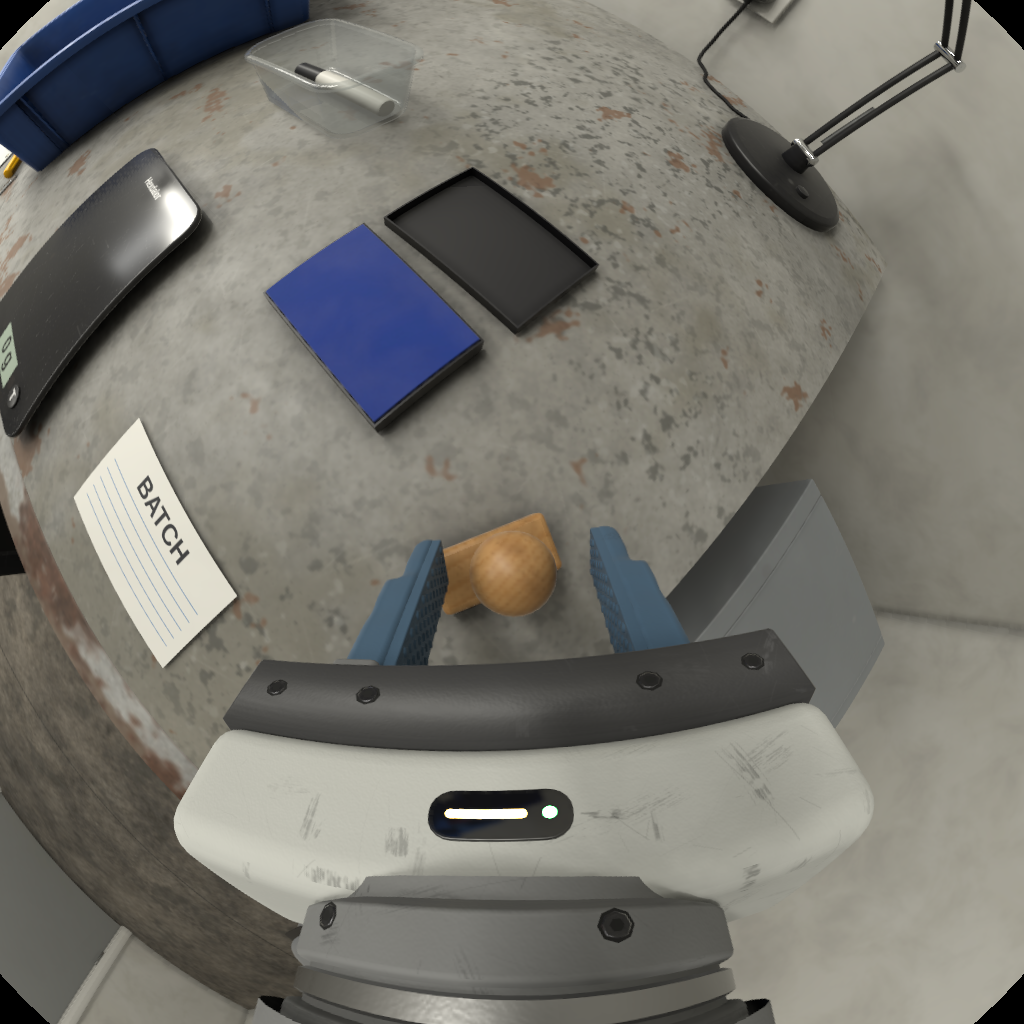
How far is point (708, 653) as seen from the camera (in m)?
0.069

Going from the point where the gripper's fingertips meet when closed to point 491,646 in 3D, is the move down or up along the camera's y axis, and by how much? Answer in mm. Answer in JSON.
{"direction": "down", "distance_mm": 53}

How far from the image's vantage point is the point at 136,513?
0.560ft

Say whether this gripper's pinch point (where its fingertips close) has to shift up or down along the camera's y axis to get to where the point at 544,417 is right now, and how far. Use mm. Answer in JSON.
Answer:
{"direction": "up", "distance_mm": 68}

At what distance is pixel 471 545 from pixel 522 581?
0.062 m

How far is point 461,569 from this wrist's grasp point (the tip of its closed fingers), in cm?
3.9

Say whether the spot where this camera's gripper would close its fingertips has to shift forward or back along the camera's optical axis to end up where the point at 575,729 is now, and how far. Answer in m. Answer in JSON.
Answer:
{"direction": "back", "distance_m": 0.105}

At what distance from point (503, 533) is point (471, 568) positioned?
1.7cm

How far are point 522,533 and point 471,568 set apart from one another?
0.022 metres

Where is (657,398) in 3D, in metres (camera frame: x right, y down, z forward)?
(0.088, -0.068, 0.234)

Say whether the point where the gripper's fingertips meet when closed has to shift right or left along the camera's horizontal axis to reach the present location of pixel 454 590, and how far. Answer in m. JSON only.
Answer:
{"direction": "left", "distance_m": 0.029}

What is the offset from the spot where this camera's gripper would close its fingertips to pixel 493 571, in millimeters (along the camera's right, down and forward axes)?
(-8, 3, -25)

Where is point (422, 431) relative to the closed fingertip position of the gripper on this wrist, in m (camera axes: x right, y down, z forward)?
(-0.048, -0.059, 0.044)

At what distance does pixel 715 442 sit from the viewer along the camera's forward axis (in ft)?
0.790

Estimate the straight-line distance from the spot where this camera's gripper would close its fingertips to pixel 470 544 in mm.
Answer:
37

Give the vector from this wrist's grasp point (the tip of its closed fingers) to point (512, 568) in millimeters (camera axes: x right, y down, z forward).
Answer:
(-2, 1, -27)

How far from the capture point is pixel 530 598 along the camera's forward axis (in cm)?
13.9

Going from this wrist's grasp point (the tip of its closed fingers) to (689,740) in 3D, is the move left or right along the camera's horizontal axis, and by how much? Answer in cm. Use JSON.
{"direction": "right", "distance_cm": 2.4}

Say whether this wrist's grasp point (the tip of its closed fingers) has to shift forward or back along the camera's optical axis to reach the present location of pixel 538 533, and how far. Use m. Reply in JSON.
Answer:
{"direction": "forward", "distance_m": 0.036}

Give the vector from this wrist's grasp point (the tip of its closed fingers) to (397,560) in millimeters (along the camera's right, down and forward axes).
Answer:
(-59, 7, 39)
